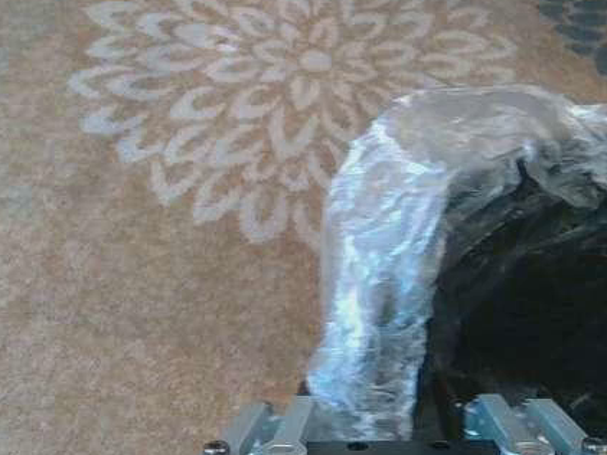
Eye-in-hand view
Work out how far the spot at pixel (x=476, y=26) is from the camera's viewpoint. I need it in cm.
64.4
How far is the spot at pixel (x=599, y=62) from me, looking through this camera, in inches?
24.8
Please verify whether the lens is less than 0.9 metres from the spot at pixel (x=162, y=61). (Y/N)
Y
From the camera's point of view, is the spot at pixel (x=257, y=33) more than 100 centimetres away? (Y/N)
N
